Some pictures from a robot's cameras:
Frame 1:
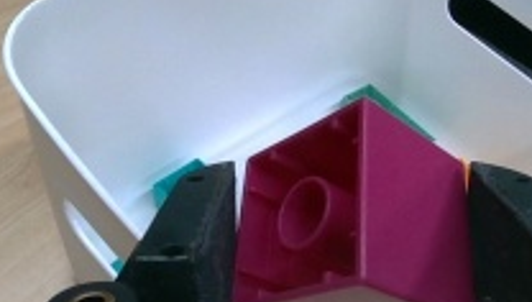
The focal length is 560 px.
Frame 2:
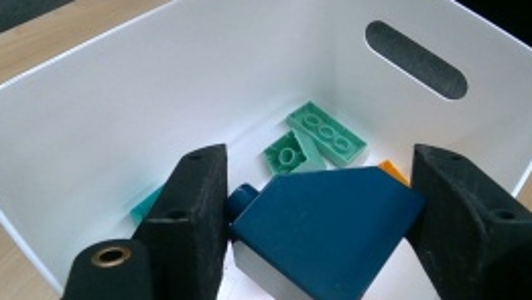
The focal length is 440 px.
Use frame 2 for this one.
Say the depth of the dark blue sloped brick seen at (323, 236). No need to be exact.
9 cm.
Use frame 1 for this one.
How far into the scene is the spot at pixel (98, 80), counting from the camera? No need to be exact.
23 cm.
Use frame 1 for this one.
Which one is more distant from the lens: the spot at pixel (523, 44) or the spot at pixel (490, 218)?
The spot at pixel (523, 44).
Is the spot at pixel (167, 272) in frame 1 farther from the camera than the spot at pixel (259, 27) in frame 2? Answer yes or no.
No.
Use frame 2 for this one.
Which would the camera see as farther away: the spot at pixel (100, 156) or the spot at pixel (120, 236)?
The spot at pixel (120, 236).
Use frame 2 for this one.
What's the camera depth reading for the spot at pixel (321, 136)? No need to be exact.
36 cm.
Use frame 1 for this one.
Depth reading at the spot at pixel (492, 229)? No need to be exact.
8 cm.
